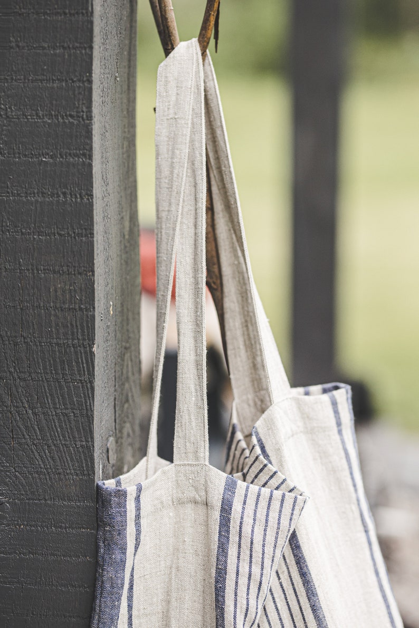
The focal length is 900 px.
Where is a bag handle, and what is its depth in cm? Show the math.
Position in the image: (180, 246)
Endpoints: (183, 42), (183, 460)
Span in the image = 460 - 42 = 418 px
Actual span ≈ 31.0 cm
Distance = focal length × actual span / span in the image = 900 × 31.0 / 418 = 66.7 cm
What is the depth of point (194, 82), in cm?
67.1
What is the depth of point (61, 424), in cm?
63.7
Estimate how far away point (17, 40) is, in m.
0.61
